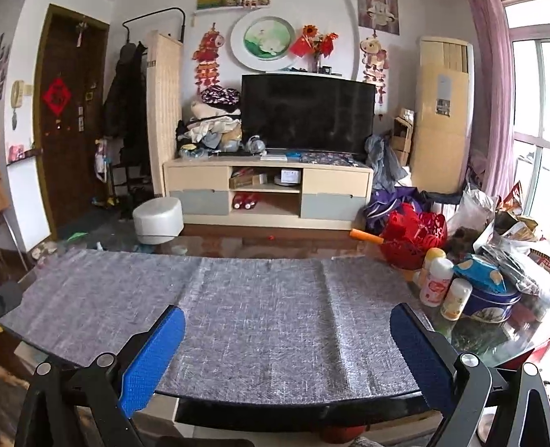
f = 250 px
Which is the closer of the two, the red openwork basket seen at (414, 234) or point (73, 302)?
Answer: point (73, 302)
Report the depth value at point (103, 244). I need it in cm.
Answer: 73.7 centimetres
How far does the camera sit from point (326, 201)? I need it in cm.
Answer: 172.7 centimetres
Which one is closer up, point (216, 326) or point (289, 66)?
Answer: point (216, 326)
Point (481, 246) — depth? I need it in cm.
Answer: 47.5 centimetres
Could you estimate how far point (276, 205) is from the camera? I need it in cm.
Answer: 192.1 centimetres
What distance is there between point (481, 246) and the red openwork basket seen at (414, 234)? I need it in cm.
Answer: 19.1 centimetres
